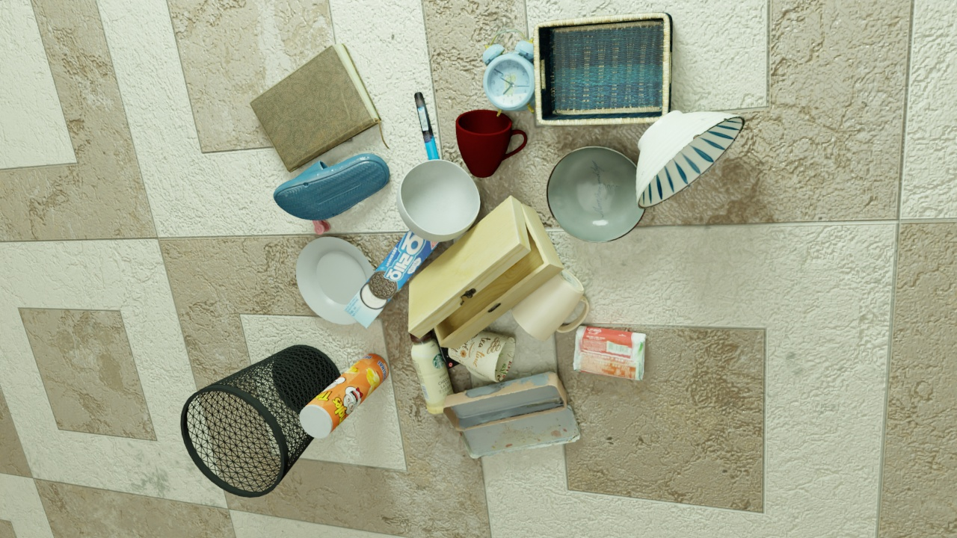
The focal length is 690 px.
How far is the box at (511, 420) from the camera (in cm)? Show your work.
Endpoints: (449, 420), (567, 394)
True size ≈ 21.4 cm
Apparent size = √((567 − 449)² + (420 − 394)²) = 121 px
Distance from the camera = focal length × true size / apparent size = 690 × 21.4 / 121 = 122.0 cm
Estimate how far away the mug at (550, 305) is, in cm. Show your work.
Endpoints: (522, 329), (582, 284)
True size ≈ 12.2 cm
Apparent size = √((582 − 522)² + (329 − 284)²) = 75 px
Distance from the camera = focal length × true size / apparent size = 690 × 12.2 / 75 = 112.2 cm
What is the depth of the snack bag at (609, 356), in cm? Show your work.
Endpoints: (574, 347), (644, 357)
True size ≈ 11.7 cm
Apparent size = √((644 − 574)² + (357 − 347)²) = 71 px
Distance from the camera = focal length × true size / apparent size = 690 × 11.7 / 71 = 113.7 cm
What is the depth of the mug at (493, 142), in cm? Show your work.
Endpoints: (457, 141), (527, 141)
True size ≈ 11.1 cm
Apparent size = 527 − 457 = 70 px
Distance from the camera = focal length × true size / apparent size = 690 × 11.1 / 70 = 109.4 cm
